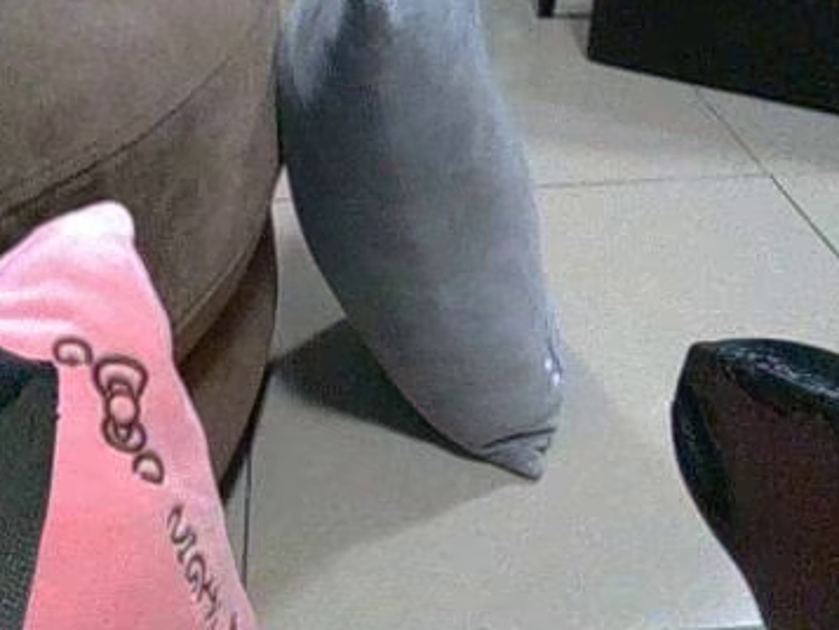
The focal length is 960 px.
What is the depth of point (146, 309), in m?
0.347
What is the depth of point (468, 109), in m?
0.545
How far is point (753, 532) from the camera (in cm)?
9.2
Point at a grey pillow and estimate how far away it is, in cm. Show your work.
Pixel: (410, 179)
Edges: (297, 204), (520, 144)
Size in pixels = √((520 - 297)² + (204 - 144)²) = 231 px
Physical size ≈ 14.4 cm
Distance from the camera = focal length × physical size / size in pixels = 960 × 14.4 / 231 = 59.8 cm
